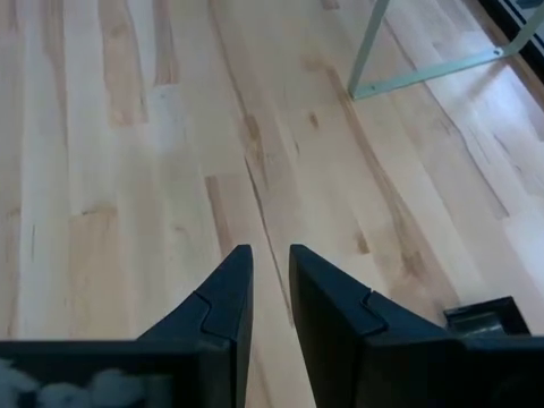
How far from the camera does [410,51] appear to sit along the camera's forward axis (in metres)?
0.456

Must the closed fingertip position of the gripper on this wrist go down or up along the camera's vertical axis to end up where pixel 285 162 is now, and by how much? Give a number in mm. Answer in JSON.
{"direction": "up", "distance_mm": 60}

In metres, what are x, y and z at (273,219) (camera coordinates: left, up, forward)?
(-0.001, -0.014, 0.347)

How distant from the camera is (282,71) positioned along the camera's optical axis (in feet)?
1.405

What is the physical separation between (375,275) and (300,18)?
1.095 feet

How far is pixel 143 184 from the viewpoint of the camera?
353 mm

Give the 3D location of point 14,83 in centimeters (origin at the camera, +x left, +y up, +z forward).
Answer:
(29.4, 13.8, 39.5)

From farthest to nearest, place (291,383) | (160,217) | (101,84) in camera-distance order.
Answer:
(101,84)
(160,217)
(291,383)

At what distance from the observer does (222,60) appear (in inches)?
16.91

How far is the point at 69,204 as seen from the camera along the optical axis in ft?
1.106

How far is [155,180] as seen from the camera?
0.355 m

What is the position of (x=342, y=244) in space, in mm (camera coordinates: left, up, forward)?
(-64, -37, 342)

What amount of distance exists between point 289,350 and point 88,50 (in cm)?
40.3

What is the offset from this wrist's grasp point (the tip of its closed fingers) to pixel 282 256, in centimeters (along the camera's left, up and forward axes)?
(-0.7, -2.9, 22.3)

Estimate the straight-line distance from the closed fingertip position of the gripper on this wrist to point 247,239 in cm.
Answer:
22.9

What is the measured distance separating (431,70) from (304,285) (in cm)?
43.3

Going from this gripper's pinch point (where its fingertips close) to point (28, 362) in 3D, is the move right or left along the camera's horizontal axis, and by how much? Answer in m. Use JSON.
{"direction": "left", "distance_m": 0.025}

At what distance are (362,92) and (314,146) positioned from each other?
9.3 centimetres

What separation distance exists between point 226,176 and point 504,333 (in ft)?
0.898

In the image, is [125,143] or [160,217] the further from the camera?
[125,143]

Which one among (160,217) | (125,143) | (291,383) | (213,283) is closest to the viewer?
(213,283)

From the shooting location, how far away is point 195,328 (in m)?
0.060

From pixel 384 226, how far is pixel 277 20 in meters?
0.293

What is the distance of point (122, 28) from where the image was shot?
1.451ft

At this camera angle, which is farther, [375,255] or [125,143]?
[125,143]

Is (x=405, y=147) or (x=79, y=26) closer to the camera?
(x=405, y=147)

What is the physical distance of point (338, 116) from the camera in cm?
40.6
